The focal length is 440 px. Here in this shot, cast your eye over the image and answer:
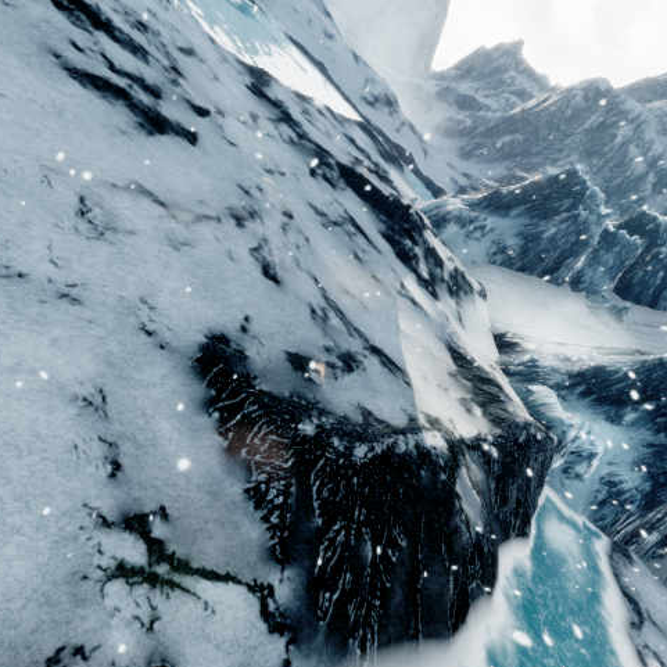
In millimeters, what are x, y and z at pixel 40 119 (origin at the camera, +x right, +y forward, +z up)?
(-4214, 6333, 3055)

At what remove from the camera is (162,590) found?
138 inches

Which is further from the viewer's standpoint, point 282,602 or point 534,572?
point 534,572

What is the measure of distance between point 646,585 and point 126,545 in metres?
15.3

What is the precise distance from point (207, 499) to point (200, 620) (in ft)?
3.81

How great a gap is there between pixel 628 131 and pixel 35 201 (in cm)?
7845

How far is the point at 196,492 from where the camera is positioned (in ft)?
14.6

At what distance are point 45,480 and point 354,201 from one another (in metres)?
13.1

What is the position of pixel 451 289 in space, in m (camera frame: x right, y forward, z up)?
(4.56, 17.71, 1.70)

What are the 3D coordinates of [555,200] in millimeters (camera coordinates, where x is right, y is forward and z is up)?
(12766, 26777, 7647)

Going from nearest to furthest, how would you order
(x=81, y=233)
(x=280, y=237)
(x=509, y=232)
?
(x=81, y=233)
(x=280, y=237)
(x=509, y=232)

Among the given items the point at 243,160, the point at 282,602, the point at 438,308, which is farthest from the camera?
the point at 438,308

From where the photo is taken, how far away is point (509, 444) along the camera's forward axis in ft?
32.4

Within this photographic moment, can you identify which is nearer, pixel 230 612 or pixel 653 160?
pixel 230 612

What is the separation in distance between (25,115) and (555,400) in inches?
581

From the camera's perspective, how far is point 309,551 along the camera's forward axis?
470 cm

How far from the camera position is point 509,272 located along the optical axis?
24497 mm

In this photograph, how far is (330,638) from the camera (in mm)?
4520

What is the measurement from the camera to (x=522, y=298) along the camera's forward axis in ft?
75.3

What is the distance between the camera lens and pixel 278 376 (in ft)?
19.8

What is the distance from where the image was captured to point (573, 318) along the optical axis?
23.2 m

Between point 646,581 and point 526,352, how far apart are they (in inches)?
309

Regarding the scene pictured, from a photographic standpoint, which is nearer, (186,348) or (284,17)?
(186,348)
